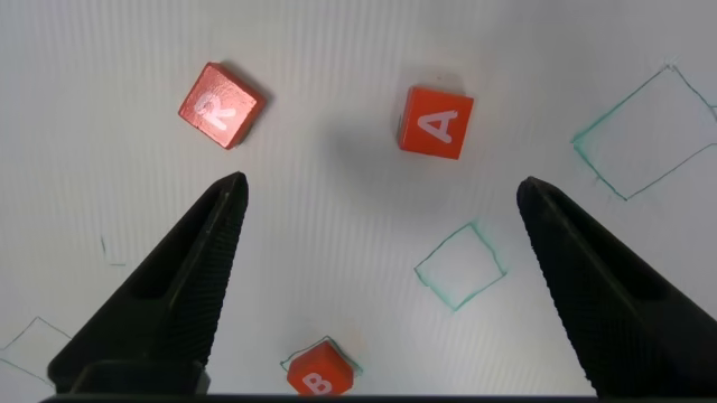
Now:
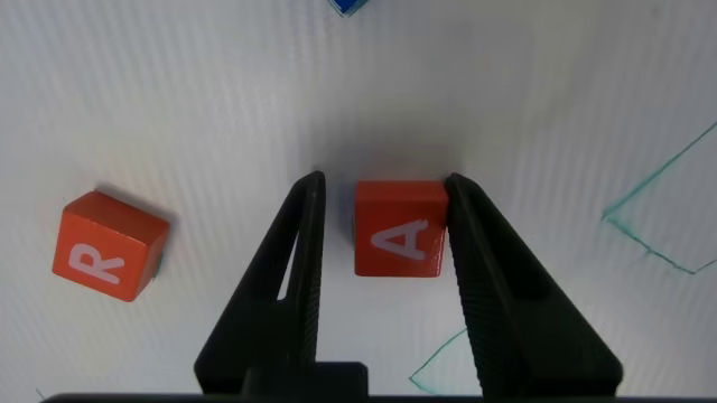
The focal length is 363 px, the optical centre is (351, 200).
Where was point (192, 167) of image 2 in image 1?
[297, 57]
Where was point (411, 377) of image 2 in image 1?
[416, 268]
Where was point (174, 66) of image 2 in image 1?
out of view
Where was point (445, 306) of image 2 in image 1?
[452, 202]
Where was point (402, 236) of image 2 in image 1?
[439, 122]
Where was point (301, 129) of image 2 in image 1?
[381, 42]
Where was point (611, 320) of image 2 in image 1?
hidden
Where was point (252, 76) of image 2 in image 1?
[357, 0]
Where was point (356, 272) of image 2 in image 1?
[400, 146]
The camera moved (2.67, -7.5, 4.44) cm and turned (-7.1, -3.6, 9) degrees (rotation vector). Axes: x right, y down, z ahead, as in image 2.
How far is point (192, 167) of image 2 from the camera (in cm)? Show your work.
In image 1: (297, 57)
Lens distortion: small
Without the rotation = (297, 57) rotated by (7.1, 3.6, -9) degrees = (291, 13)
Disparity in y = 13 - 167 = -154 px
Pixels from centre = 13 - 200 = -187 px
Depth = (focal length * move down - pixels from centre * move ahead) / disparity = (363 * (-7.5) - (-187) * 4.44) / (-154) = (-2722.5 - (-830.28)) / (-154) = -1892.22 / (-154) = 12.3 cm
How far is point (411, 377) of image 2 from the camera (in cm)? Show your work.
In image 1: (416, 268)
Lens distortion: small
Without the rotation = (416, 268) rotated by (7.1, 3.6, -9) degrees = (445, 210)
Disparity in y = 210 - 377 = -167 px
Pixels from centre = 210 - 200 = 10 px
Depth = (focal length * move down - pixels from centre * move ahead) / disparity = (363 * (-7.5) - 10 * 4.44) / (-167) = (-2722.5 - 44.4) / (-167) = -2766.9 / (-167) = 16.6 cm
